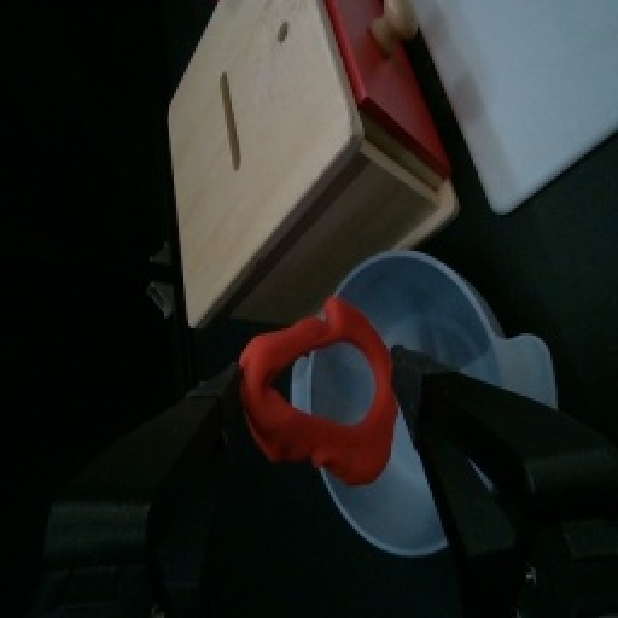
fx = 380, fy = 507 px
Q1. Do you think the spot at (x=259, y=22) or the spot at (x=213, y=22) is closer to the camera? Use a full sentence.
A1. In the comparison between the spot at (x=259, y=22) and the spot at (x=213, y=22), the closer to the camera is the spot at (x=259, y=22).

Q2. How far off is the spot at (x=247, y=561) from the spot at (x=549, y=295)? Use a full sentence.
A2. Measured in 3D, the distance from the spot at (x=549, y=295) to the spot at (x=247, y=561) is 29.6 centimeters.

Q3. Please verify whether the lens is less than 30 centimeters from the spot at (x=281, y=162).
A3. yes

Q4. What's the distance between the spot at (x=213, y=22) and the spot at (x=259, y=22)? Use a full sentence.
A4. The segment joining the spot at (x=213, y=22) and the spot at (x=259, y=22) has a length of 5.5 centimeters.

Q5. Is the spot at (x=549, y=295) farther from the camera than the spot at (x=462, y=469), or is it the other way around? Use a full sentence.
A5. Of the two, the spot at (x=549, y=295) and the spot at (x=462, y=469), the farther is the spot at (x=549, y=295).

